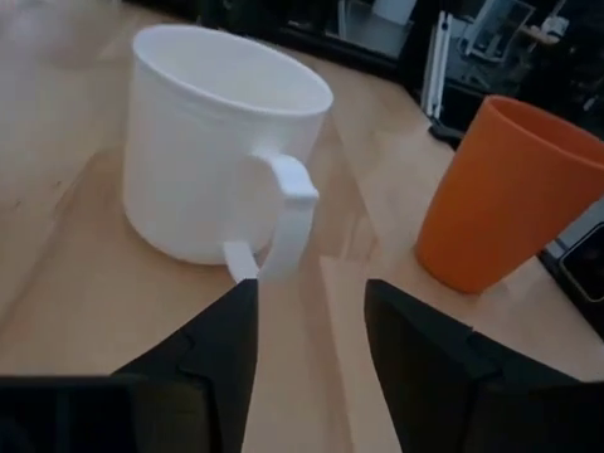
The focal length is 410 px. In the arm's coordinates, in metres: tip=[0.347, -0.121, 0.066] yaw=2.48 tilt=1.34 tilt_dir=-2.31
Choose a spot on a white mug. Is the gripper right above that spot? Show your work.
White mug: pixel (230, 105)
Spot straight below the gripper: (242, 439)
Offset right in the image ~ -0.037 m
Offset up in the image ~ 0.060 m
Image right, in the arm's axes = (cos(yaw), sin(yaw)) = (cos(2.48), sin(2.48)) = (-0.789, 0.614)
Image up, in the arm's axes = (-sin(yaw), cos(yaw)) = (-0.614, -0.789)
Move = offset right * image right + offset up * image up = -0.037 * (-0.789, 0.614) + 0.060 * (-0.614, -0.789) = (-0.008, -0.070) m
New position = tip + move = (0.347, -0.121) + (-0.008, -0.070) = (0.339, -0.191) m
Length of the move = sqrt((-0.008)**2 + (-0.070)**2) = 0.070 m
Lined up (within 0.02 m)? 0.070 >= 0.02, so no
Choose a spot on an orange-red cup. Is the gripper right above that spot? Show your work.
Orange-red cup: pixel (532, 170)
Spot straight below the gripper: (242, 439)
Offset right in the image ~ 0.108 m
Offset up in the image ~ 0.098 m
Image right, in the arm's axes = (cos(yaw), sin(yaw)) = (cos(2.48), sin(2.48)) = (-0.789, 0.614)
Image up, in the arm's axes = (-sin(yaw), cos(yaw)) = (-0.614, -0.789)
Move = offset right * image right + offset up * image up = 0.108 * (-0.789, 0.614) + 0.098 * (-0.614, -0.789) = (-0.145, -0.011) m
New position = tip + move = (0.347, -0.121) + (-0.145, -0.011) = (0.202, -0.132) m
Length of the move = sqrt((-0.145)**2 + (-0.011)**2) = 0.145 m
Lined up (within 0.02 m)? 0.145 >= 0.02, so no
